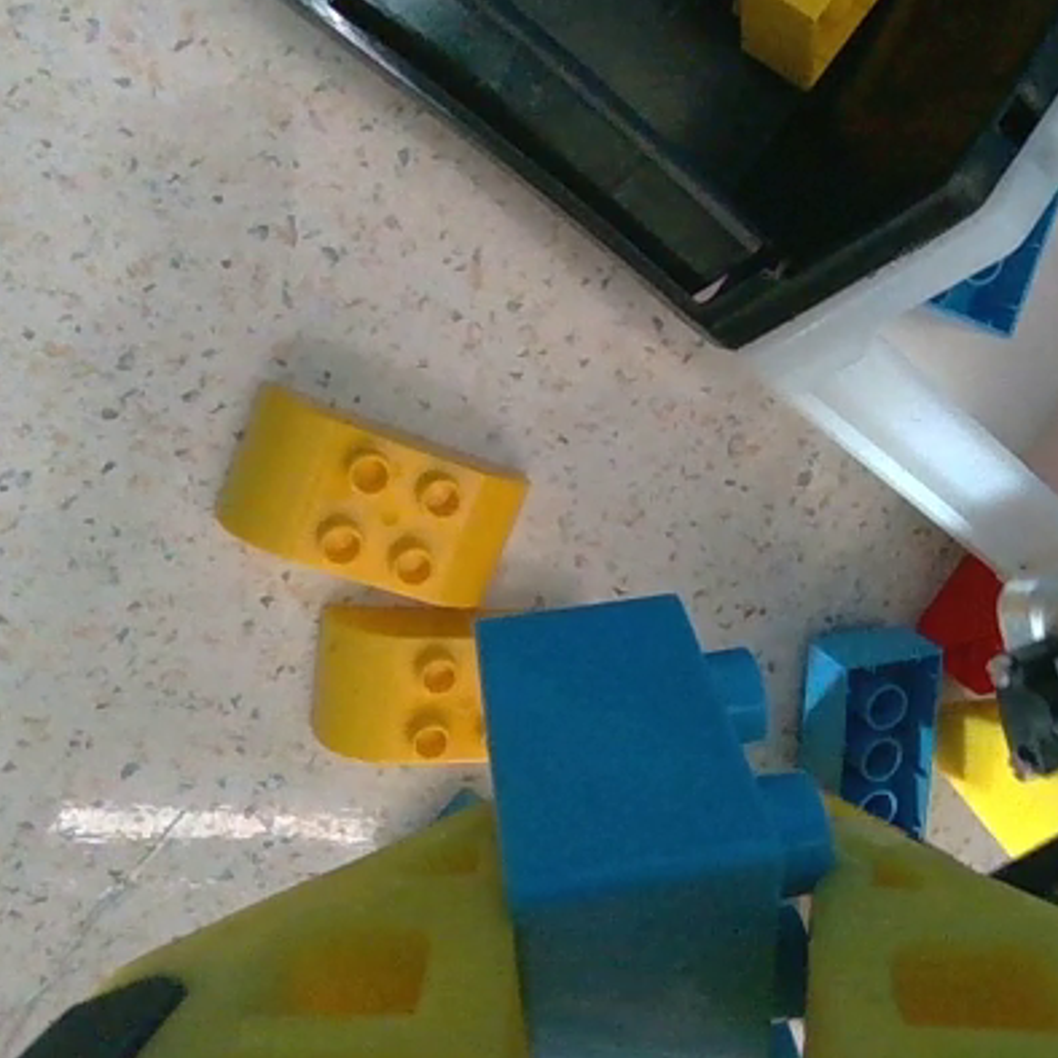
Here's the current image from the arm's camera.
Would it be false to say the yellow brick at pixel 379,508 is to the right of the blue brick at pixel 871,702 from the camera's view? yes
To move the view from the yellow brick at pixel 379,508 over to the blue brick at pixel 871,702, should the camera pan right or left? right
